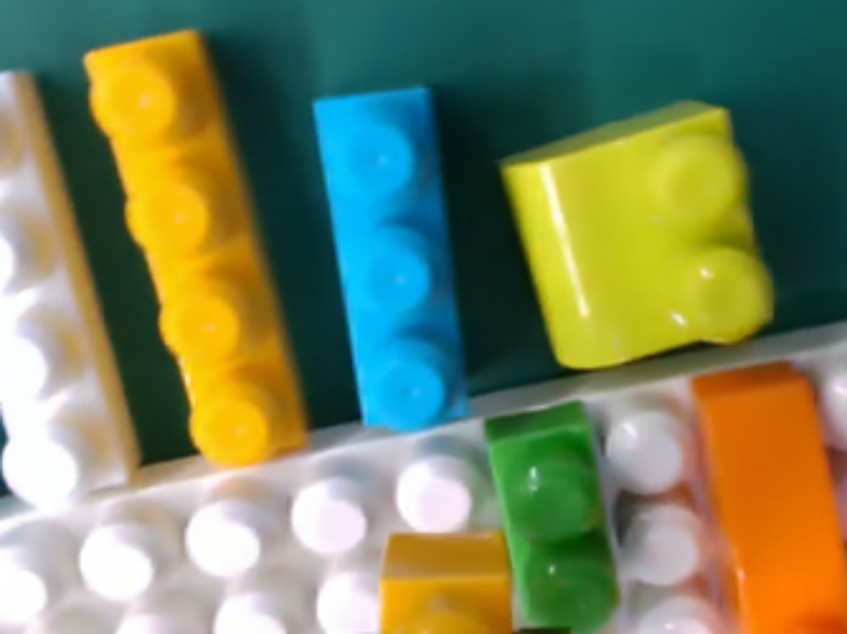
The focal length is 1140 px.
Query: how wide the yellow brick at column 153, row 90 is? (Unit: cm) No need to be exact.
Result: About 3 cm
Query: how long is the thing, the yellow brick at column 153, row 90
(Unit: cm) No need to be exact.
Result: About 12 cm
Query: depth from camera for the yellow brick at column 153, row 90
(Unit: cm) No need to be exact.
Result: About 31 cm
